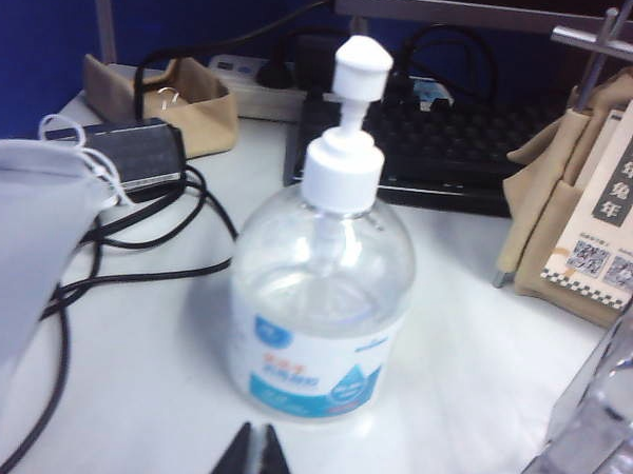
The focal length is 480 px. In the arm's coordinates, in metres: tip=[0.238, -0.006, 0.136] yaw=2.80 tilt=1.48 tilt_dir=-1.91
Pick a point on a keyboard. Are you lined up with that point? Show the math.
Keyboard: at (433, 144)
Where the gripper would land if lowered vertically: below the image
Gap right in the image ≈ 0.125 m
Gap up in the image ≈ 0.344 m
Image right, in the arm's axes = (cos(yaw), sin(yaw)) = (cos(2.80), sin(2.80)) = (-0.942, 0.335)
Image up, in the arm's axes = (-sin(yaw), cos(yaw)) = (-0.335, -0.942)
Move = gap right × image right + gap up × image up = 0.125 × (-0.942, 0.335) + 0.344 × (-0.335, -0.942) = (-0.233, -0.282) m
New position = tip + move = (0.238, -0.006) + (-0.233, -0.282) = (0.005, -0.288) m
Length of the move = √((-0.233)² + (-0.282)²) = 0.366 m
Lined up (within 0.02 m)? 0.366 ≥ 0.02, so no
